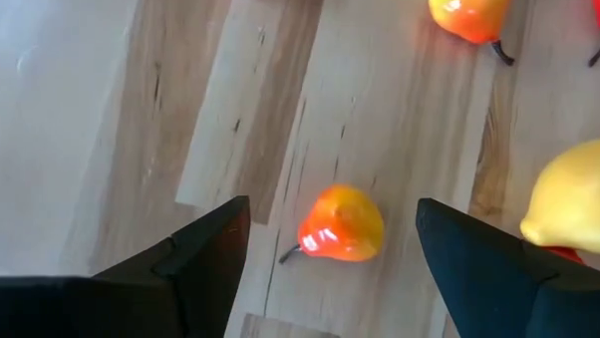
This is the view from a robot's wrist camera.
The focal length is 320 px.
forward TCP travel left to the small orange-red fruit near (342, 223) - 1.0 cm
distance from fingertips to the yellow fruit near (581, 198) - 9.1 cm
the small orange-red fruit near (342, 223) vertical alignment error from the gripper axis, hand camera - Down 0.8 cm
